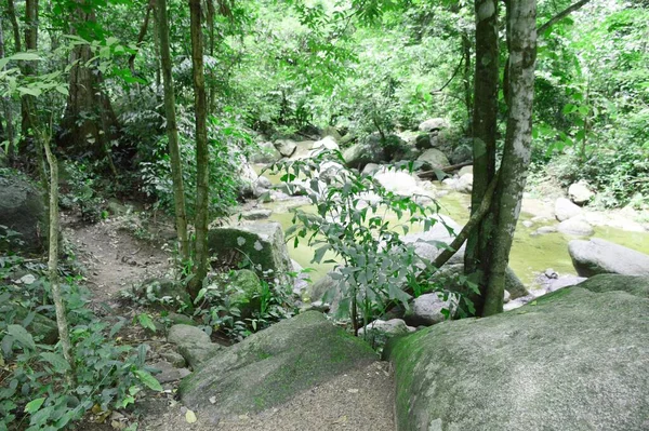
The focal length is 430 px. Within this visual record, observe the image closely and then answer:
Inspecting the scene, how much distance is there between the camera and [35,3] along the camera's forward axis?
18.9 ft

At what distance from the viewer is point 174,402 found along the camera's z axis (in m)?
2.42

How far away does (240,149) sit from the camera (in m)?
6.81

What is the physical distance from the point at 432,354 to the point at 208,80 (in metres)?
5.40

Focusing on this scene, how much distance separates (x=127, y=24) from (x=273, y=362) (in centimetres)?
700

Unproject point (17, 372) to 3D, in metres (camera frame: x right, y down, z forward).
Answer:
(-1.46, 0.75, 2.06)

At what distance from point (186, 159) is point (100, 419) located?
160 inches

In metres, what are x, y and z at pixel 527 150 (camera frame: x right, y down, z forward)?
(1.50, -0.48, 3.19)

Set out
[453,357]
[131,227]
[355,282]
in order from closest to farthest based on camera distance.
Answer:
[453,357] → [355,282] → [131,227]

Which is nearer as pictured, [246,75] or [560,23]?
[560,23]

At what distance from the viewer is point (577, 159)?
11594mm

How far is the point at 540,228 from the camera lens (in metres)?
9.49

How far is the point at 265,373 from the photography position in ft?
8.36

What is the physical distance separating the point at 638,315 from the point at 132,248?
557cm

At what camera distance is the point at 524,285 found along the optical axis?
20.7ft

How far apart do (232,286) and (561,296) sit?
2788 millimetres

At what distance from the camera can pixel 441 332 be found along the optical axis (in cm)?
230

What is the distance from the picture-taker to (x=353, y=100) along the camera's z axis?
1572cm

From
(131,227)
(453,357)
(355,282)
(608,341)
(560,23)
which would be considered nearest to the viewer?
(608,341)

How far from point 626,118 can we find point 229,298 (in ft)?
37.9

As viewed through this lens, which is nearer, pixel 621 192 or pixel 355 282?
pixel 355 282

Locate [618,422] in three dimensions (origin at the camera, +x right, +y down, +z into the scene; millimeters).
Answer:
(900, 637, 1323)

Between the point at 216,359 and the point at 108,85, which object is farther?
the point at 108,85
